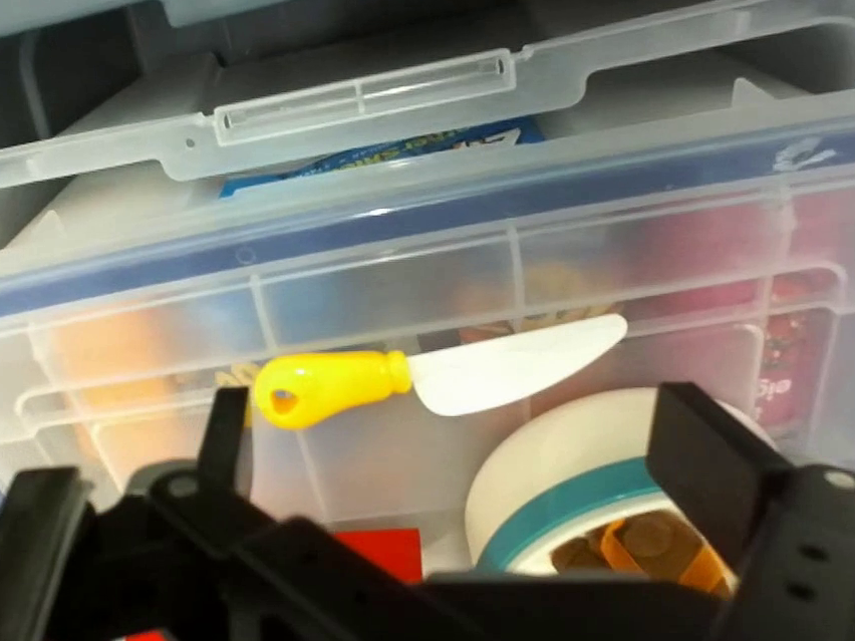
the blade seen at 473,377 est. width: 2.3 cm.
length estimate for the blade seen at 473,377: 6.9 cm.
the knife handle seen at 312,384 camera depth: 25.7 cm.
